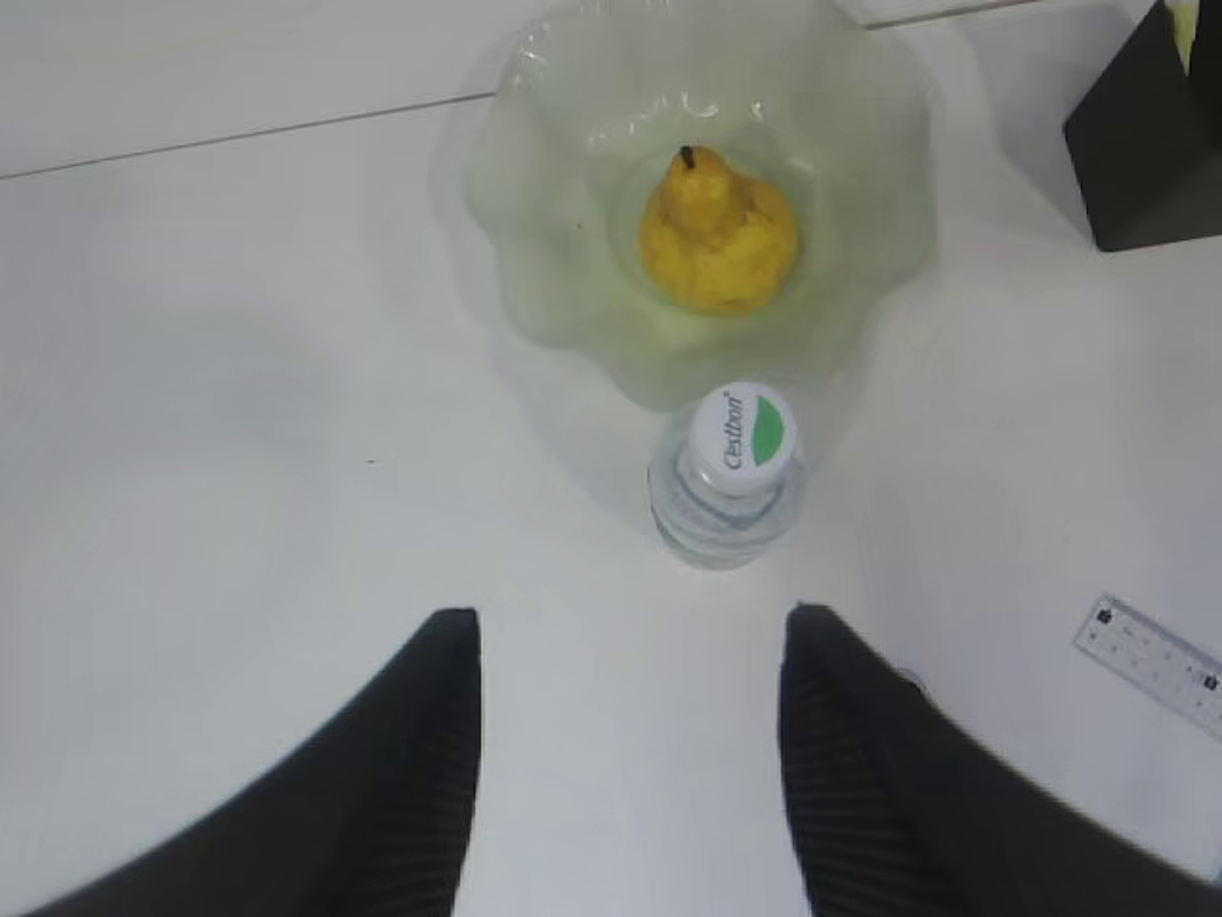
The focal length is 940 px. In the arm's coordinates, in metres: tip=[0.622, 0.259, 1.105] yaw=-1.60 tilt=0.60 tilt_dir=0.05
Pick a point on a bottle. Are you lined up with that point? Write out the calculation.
Bottle: at (728, 472)
Going straight down, the gripper lands at: (655, 658)
Gap right in the picture ~ 0.023 m
Gap up in the picture ~ 0.055 m
Picture right, in the arm's axes = (cos(yaw), sin(yaw)) = (cos(-1.60), sin(-1.60)) = (-0.029, -1.000)
Picture up, in the arm's axes = (-sin(yaw), cos(yaw)) = (1.000, -0.029)
Move = gap right * picture right + gap up * picture up = 0.023 * (-0.029, -1.000) + 0.055 * (1.000, -0.029) = (0.054, -0.025) m
Target = tip + move = (0.622, 0.259) + (0.054, -0.025) = (0.676, 0.234) m
Length of the move = sqrt(0.054**2 + (-0.025)**2) = 0.060 m
Lined up (within 0.02 m)? 0.060 >= 0.02, so no
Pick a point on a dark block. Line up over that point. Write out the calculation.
Dark block: at (1142, 138)
Going straight down, the gripper lands at: (655, 658)
Gap right in the picture ~ 0.214 m
Gap up in the picture ~ 0.223 m
Picture right, in the arm's axes = (cos(yaw), sin(yaw)) = (cos(-1.60), sin(-1.60)) = (-0.029, -1.000)
Picture up, in the arm's axes = (-sin(yaw), cos(yaw)) = (1.000, -0.029)
Move = gap right * picture right + gap up * picture up = 0.214 * (-0.029, -1.000) + 0.223 * (1.000, -0.029) = (0.217, -0.220) m
Target = tip + move = (0.622, 0.259) + (0.217, -0.220) = (0.839, 0.039) m
Length of the move = sqrt(0.217**2 + (-0.220)**2) = 0.309 m
Already lined up (within 0.02 m)? 0.309 >= 0.02, so no
